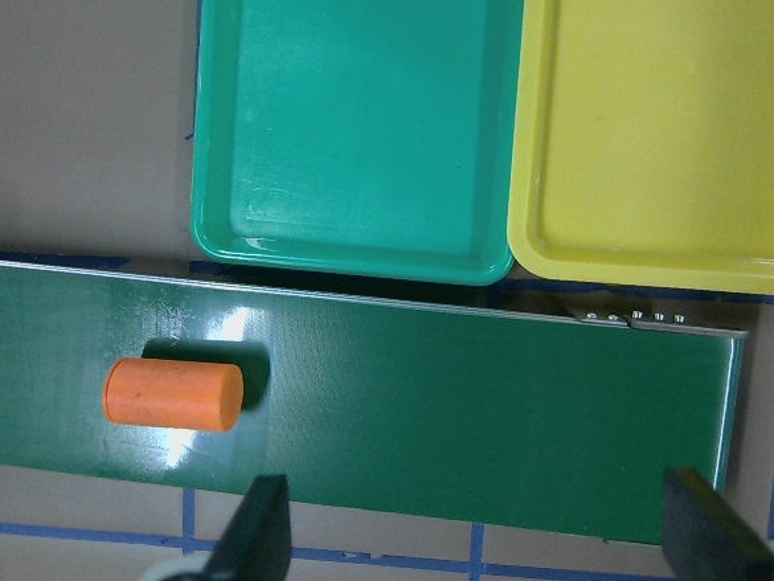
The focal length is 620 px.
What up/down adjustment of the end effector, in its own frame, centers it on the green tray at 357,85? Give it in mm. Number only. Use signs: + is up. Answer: 161
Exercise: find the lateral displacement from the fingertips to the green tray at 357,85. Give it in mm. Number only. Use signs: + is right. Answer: -67
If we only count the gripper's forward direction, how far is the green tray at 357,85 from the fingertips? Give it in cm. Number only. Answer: 34.2
